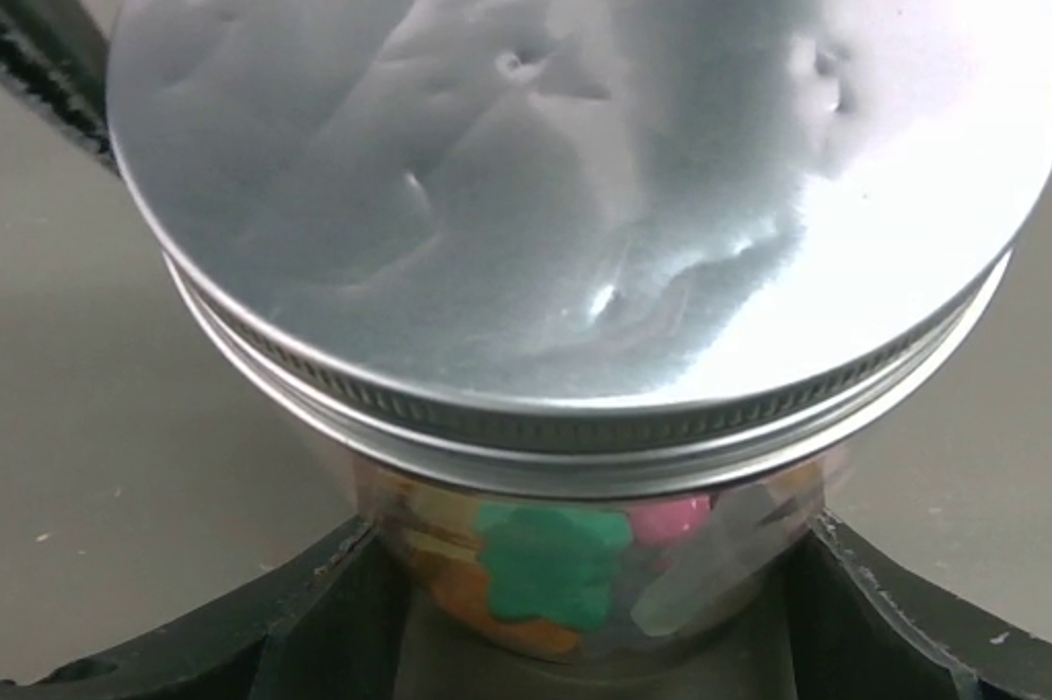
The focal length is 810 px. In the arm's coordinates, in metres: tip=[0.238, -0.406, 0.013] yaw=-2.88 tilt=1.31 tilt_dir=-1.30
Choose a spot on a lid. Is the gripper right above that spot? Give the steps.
Lid: at (626, 200)
Spot straight below the gripper: (594, 522)
Gap right in the picture: about 0.008 m
Gap up in the picture: about -0.006 m, after correcting for the viewing angle (in raw pixels, the point is above the landing spot)
Picture right, in the arm's axes = (cos(yaw), sin(yaw)) = (cos(-2.88), sin(-2.88)) = (-0.966, -0.259)
Picture up, in the arm's axes = (-sin(yaw), cos(yaw)) = (0.259, -0.966)
Move = gap right * picture right + gap up * picture up = 0.008 * (-0.966, -0.259) + (-0.006) * (0.259, -0.966) = (-0.009, 0.004) m
Target = tip + move = (0.238, -0.406) + (-0.009, 0.004) = (0.229, -0.402) m
Distance to move = sqrt((-0.009)^2 + 0.004^2) = 0.010 m
Lined up (within 0.02 m)? 0.010 < 0.02, so yes
